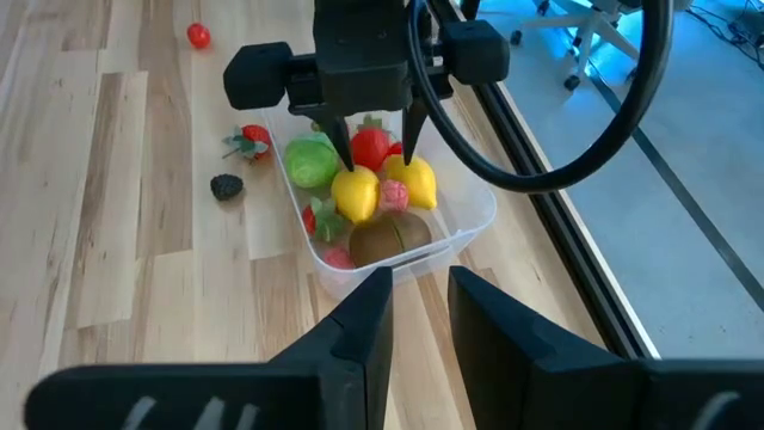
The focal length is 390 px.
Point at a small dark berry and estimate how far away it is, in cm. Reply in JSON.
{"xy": [227, 185], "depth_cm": 33.7}
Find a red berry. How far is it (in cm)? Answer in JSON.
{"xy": [197, 31], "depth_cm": 42.7}
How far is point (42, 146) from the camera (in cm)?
35.1
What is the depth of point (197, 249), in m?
0.32
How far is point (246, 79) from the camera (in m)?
0.23
